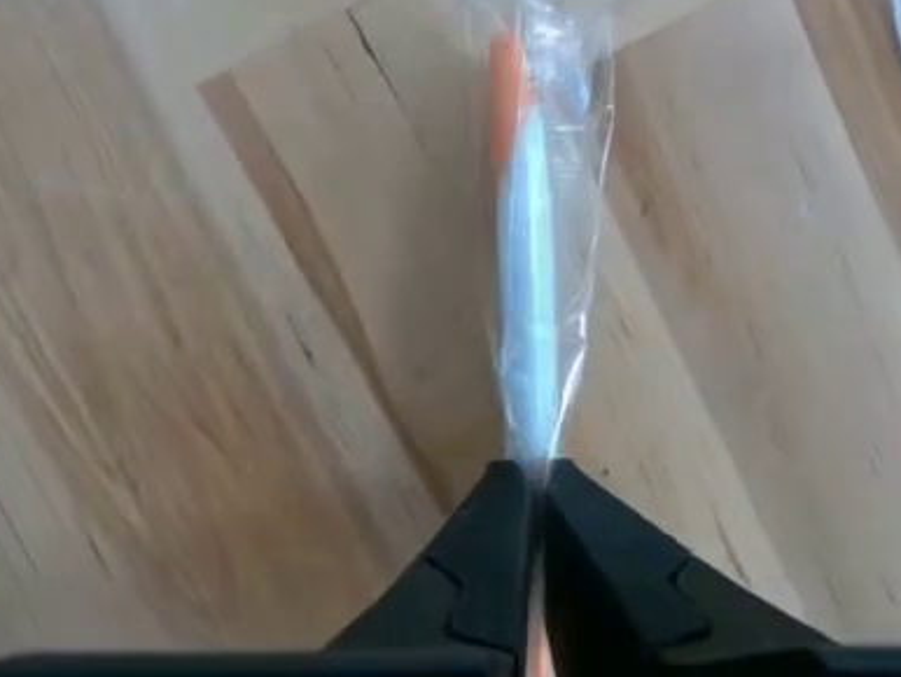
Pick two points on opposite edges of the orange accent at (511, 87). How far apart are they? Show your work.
Actual span ≈ 1.8 cm
Endpoints: (511, 36), (511, 159)
Apparent span = 159 - 36 = 123 px
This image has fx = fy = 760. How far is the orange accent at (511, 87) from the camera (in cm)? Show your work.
Depth = focal length × actual span / apparent span = 760 × 1.8 / 123 = 11.1 cm
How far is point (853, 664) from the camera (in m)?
0.034
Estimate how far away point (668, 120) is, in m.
0.117
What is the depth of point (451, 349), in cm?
11.4
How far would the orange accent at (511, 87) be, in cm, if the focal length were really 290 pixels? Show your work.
Depth = focal length × actual span / apparent span = 290 × 1.8 / 123 = 4.2 cm
